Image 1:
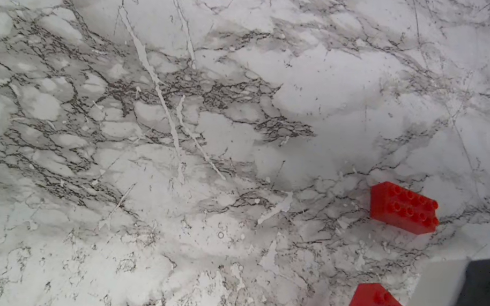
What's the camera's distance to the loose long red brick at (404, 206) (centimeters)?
about 38.1 cm
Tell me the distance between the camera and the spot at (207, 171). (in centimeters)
about 30.4 cm
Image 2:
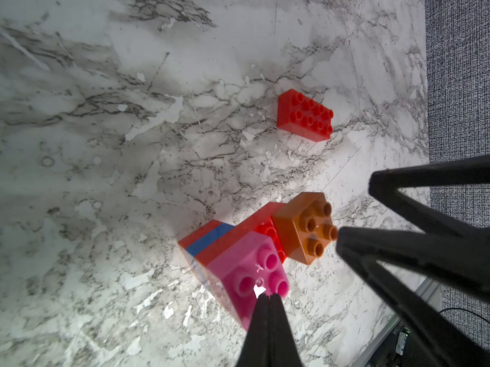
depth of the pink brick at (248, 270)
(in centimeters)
about 8.7 cm
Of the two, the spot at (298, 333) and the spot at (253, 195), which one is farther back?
the spot at (298, 333)
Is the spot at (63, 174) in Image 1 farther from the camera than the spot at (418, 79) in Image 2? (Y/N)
N
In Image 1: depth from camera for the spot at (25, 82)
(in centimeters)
about 24.6 cm
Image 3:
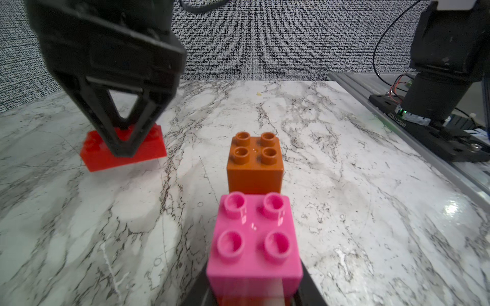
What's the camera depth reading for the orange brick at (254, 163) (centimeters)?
about 9.3 cm
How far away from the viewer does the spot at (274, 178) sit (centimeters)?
about 9.2 cm
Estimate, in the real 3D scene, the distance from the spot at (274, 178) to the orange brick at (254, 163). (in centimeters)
about 1.3 cm
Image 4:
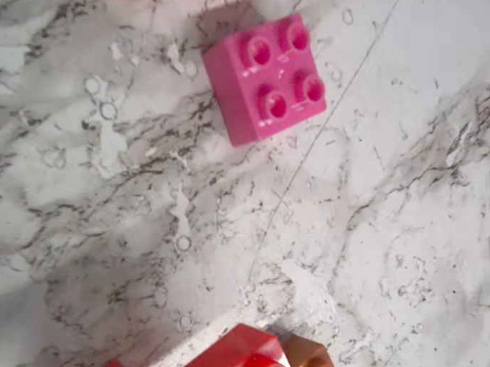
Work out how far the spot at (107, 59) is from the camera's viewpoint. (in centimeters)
about 15.6 cm
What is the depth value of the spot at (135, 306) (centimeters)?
about 15.5 cm
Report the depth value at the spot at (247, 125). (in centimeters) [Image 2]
about 17.9 cm
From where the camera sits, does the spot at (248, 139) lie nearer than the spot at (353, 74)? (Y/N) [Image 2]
Y
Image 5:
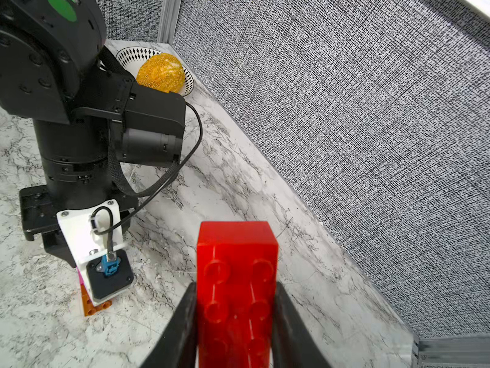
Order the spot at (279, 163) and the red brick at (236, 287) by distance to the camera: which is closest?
the red brick at (236, 287)
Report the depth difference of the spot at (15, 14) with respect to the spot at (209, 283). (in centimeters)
about 3.1 cm
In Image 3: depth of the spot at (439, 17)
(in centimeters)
about 21.1 cm
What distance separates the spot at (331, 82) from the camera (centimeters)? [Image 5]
about 49.0 cm
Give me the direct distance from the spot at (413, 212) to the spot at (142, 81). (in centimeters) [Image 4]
about 13.2 cm
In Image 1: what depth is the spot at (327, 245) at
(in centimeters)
about 34.4 cm
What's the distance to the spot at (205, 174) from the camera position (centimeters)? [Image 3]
about 17.4 cm
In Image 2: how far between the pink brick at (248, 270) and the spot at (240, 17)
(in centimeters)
about 18.6 cm
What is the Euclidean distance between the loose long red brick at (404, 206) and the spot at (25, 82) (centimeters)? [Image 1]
about 35.0 cm
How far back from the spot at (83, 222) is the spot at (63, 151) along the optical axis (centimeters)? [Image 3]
about 6.5 cm
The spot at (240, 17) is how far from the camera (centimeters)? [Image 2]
about 17.4 cm
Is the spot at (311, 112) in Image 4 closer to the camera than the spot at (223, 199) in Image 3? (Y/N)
N
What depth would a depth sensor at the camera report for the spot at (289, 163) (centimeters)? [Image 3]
about 19.2 cm
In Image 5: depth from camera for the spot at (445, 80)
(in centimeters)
about 38.4 cm
